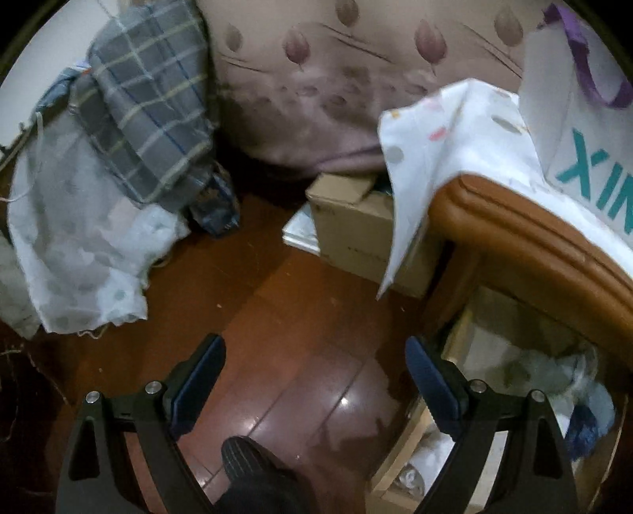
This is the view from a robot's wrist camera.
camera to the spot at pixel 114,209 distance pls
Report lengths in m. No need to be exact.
0.58 m

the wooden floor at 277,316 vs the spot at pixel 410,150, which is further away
the wooden floor at 277,316

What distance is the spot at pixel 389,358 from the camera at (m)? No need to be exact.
0.52 m

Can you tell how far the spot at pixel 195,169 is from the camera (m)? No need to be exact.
0.59 m

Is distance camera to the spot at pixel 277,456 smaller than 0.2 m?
no

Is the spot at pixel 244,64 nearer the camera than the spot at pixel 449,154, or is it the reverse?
the spot at pixel 449,154

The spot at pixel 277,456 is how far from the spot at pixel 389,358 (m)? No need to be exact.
0.34 m

